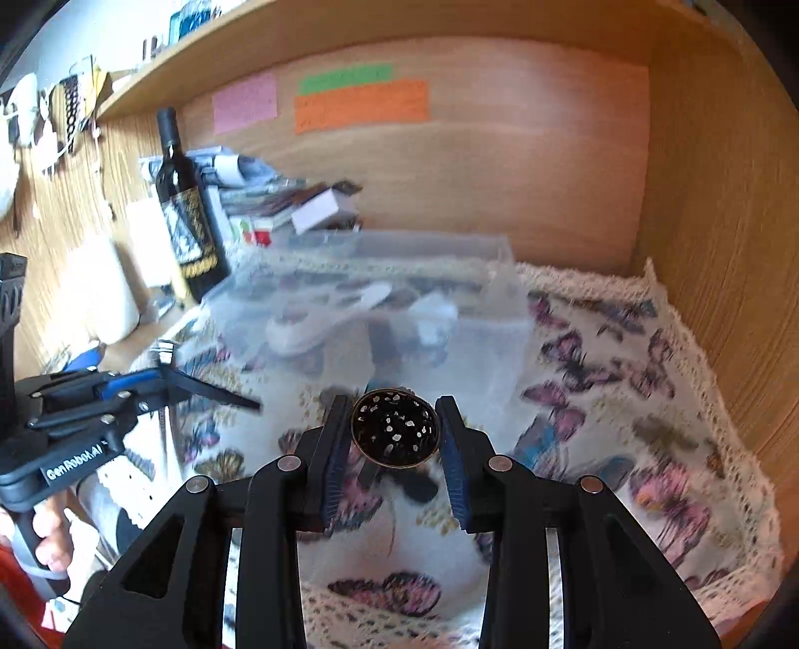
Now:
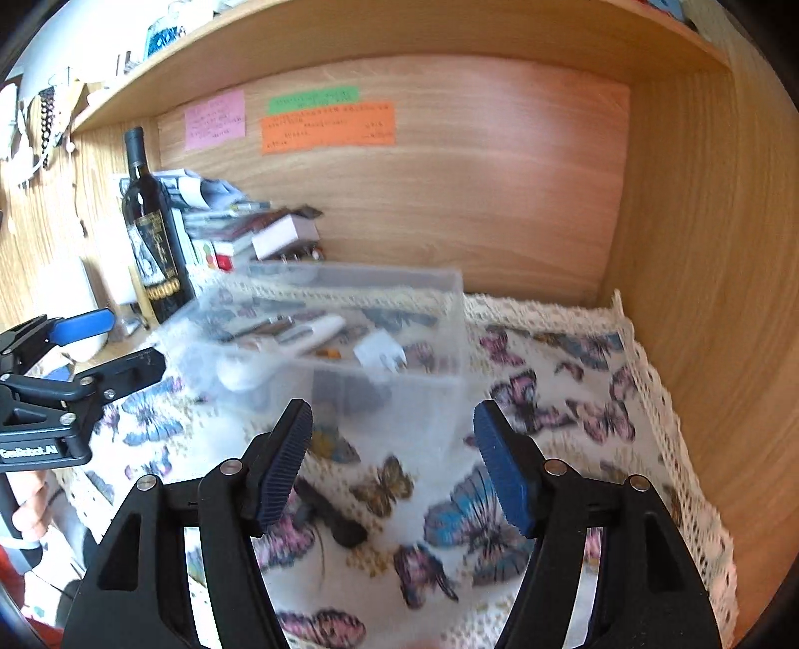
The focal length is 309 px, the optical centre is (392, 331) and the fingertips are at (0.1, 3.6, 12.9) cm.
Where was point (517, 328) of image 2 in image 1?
[557, 294]
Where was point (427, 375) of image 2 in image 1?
[493, 322]
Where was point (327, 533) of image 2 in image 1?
[396, 491]
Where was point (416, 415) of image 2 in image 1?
[477, 370]
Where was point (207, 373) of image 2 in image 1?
[253, 341]
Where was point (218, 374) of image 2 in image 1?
[266, 340]
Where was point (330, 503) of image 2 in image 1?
[396, 459]
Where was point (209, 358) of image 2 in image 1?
[255, 326]
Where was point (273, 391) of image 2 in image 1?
[325, 354]
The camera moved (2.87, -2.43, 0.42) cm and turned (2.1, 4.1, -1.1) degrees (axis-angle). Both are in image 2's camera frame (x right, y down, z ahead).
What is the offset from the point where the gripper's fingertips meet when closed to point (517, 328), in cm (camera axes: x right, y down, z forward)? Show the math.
Same point in image 1: (557, 294)
Lens distortion: too large to triangulate
Depth by eye ≈ 34.1 cm
Right of the camera ≈ 14.6 cm
Down from the camera ≈ -0.3 cm
From the fingertips = (right, down, depth) - fingertips = (14.6, -0.3, 34.1) - (0.1, 3.6, 12.9) = (14.5, -3.9, 21.2) cm
Would the fingertips close on that exact spot? no
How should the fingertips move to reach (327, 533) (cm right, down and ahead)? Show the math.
Same point in image 1: (396, 491)
Lens distortion: too large to triangulate
Depth by eye ≈ 15.9 cm
Right of the camera ≈ -4.0 cm
Down from the camera ≈ 12.6 cm
From the fingertips = (right, down, depth) - fingertips = (-4.0, 12.6, 15.9) - (0.1, 3.6, 12.9) = (-4.1, 9.0, 3.0) cm
Would the fingertips close on that exact spot? no
